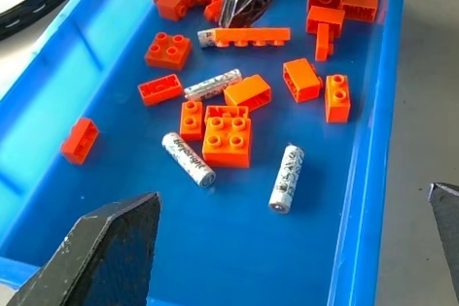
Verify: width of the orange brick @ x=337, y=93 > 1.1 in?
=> nope
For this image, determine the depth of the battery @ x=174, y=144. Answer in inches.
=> 10.3 in
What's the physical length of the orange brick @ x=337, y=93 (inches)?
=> 1.3 in
